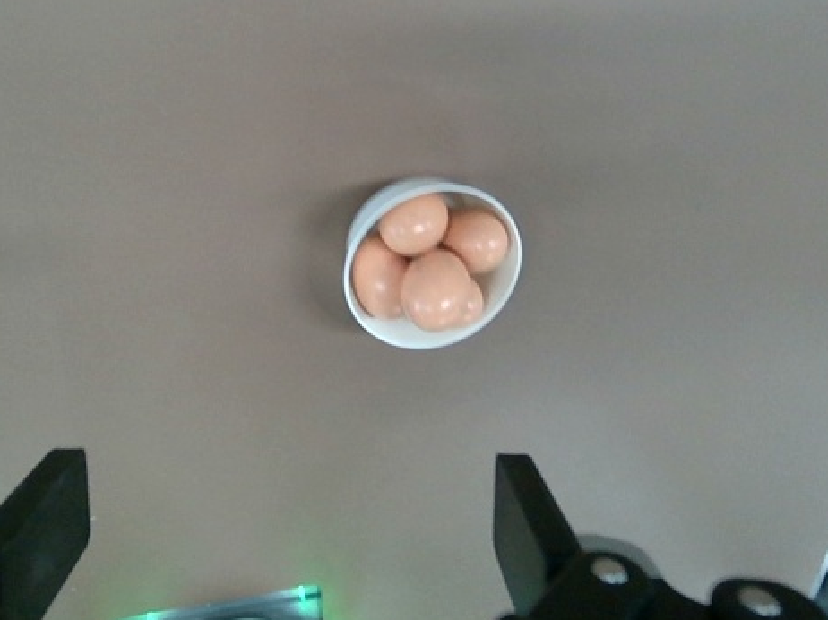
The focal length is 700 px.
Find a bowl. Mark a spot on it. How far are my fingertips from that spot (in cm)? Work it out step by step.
Where the fingertips would meet: pixel (297, 468), depth ~ 16.4 cm
Bowl: pixel (396, 330), depth ~ 46.1 cm
Forward = object depth - fingertip depth = 46.1 - 16.4 = 29.7 cm
Right of the fingertips ~ 4.6 cm
Down from the fingertips ~ 1.6 cm
Total distance = sqrt(forward**2 + right**2 + down**2) = sqrt(29.7**2 + 4.6**2 + 1.6**2) = 30.1 cm
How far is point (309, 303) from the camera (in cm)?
48.7
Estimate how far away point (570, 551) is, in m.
0.113
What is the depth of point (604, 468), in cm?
61.9
